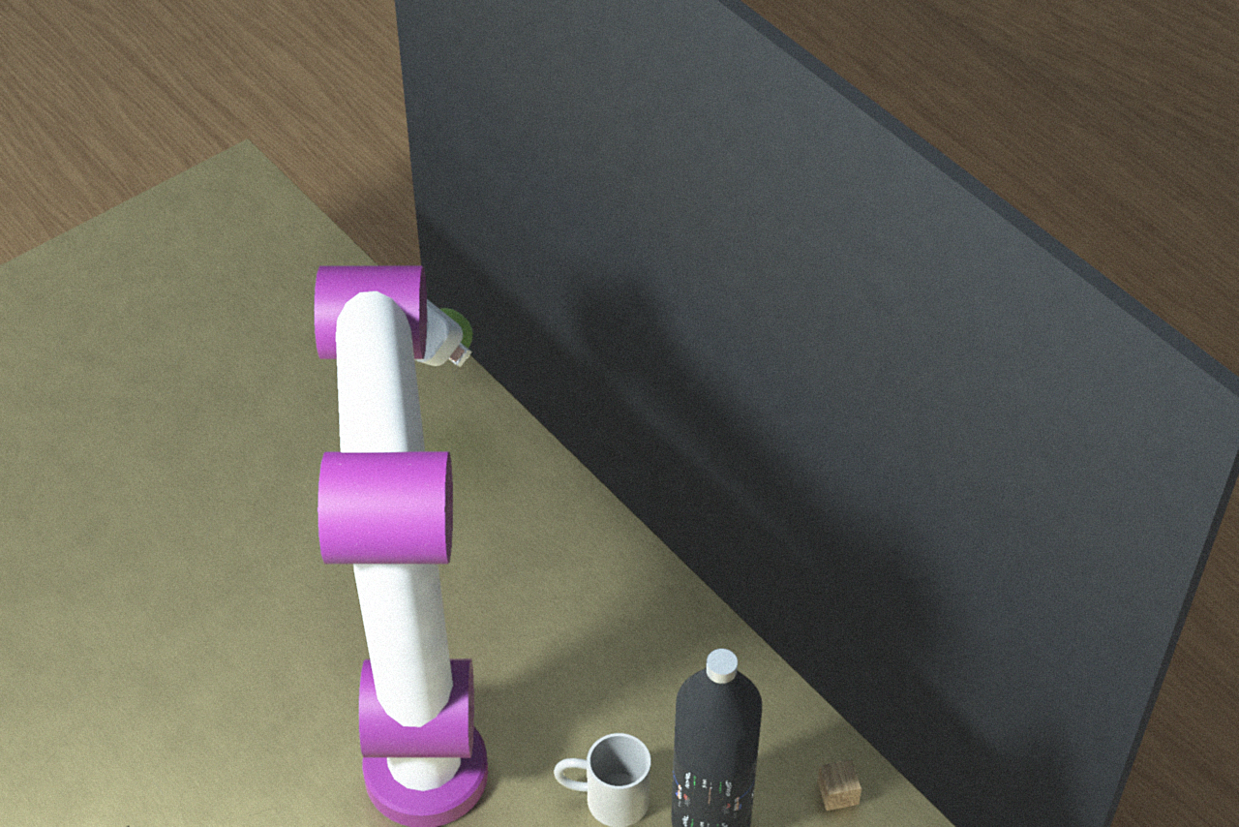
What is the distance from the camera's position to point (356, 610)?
2.514 meters

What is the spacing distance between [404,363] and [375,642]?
288mm

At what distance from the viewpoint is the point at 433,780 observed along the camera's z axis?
230.8cm

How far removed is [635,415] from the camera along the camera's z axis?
3.126m

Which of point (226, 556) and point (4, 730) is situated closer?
point (4, 730)

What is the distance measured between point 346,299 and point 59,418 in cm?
58.5

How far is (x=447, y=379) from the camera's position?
2745mm

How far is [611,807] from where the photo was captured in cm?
229.9

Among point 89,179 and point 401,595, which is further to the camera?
point 89,179

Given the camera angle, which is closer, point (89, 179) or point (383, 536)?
point (383, 536)

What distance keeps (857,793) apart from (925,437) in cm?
44.0

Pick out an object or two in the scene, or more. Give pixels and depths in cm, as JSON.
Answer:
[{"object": "bottle", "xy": [715, 746], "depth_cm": 213.9}]

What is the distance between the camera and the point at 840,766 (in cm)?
233.8

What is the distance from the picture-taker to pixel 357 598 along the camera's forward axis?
8.283 ft

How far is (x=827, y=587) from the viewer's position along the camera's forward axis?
2910mm

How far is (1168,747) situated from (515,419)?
138.2cm

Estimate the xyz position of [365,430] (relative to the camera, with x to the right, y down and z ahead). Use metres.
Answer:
(-0.241, 0.016, 2.020)

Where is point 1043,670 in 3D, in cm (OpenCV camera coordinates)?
(51.1, 30.9, 256.3)
